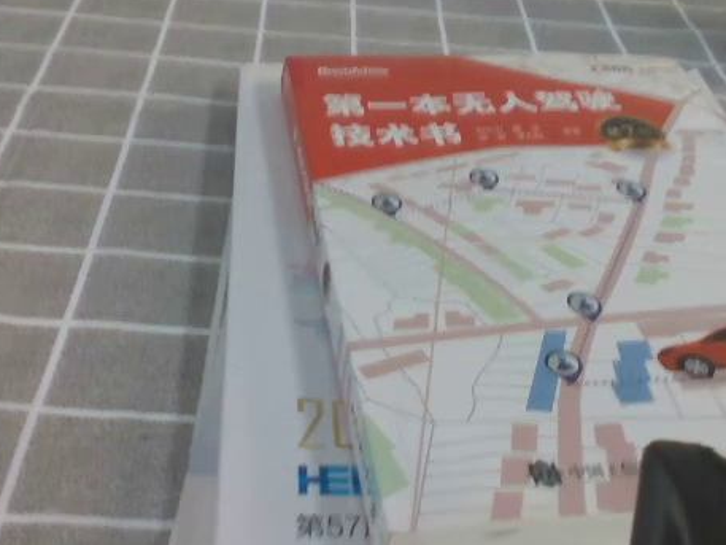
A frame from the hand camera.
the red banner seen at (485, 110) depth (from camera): 37.9 centimetres
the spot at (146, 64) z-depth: 46.1 centimetres
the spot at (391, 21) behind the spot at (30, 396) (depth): 23.0 centimetres
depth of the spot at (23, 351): 30.6 centimetres
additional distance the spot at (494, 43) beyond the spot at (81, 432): 22.8 centimetres
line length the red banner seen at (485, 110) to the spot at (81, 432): 19.6 centimetres
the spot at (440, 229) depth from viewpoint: 31.7 centimetres
